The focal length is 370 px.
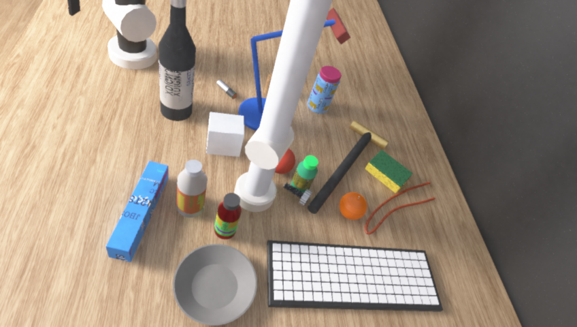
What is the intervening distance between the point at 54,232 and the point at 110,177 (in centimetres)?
14.7

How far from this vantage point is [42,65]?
36.11 inches

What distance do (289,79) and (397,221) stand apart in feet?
1.612

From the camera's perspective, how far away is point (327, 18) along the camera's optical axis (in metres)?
0.826

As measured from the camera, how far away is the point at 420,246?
0.853 m

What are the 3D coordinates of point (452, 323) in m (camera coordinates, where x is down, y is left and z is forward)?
(0.322, -0.331, 0.755)

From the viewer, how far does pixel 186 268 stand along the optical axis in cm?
67.9

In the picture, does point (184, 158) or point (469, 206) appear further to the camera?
point (469, 206)

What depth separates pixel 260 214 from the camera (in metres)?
0.803

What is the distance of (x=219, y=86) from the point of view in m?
1.014

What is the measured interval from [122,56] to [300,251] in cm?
66.5

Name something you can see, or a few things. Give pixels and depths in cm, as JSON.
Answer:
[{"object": "box", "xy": [137, 212], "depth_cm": 69.1}, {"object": "keyboard", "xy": [349, 277], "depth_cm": 74.4}, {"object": "bottle", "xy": [228, 216], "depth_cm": 68.6}]

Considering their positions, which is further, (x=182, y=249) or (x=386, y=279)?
(x=386, y=279)

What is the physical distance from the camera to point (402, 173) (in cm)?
93.9

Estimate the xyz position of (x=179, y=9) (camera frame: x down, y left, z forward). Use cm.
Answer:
(-29.3, 20.9, 71.4)

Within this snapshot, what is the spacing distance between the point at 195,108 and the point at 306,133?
29.3 cm

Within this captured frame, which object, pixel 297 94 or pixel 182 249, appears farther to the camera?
pixel 182 249

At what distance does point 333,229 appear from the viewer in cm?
82.4
